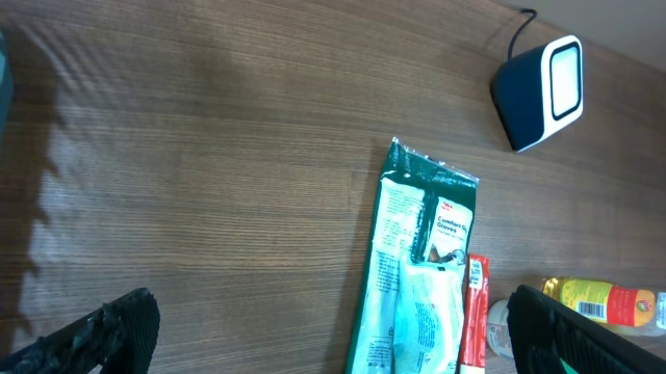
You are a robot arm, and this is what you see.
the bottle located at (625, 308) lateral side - right
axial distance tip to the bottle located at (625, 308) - 198mm
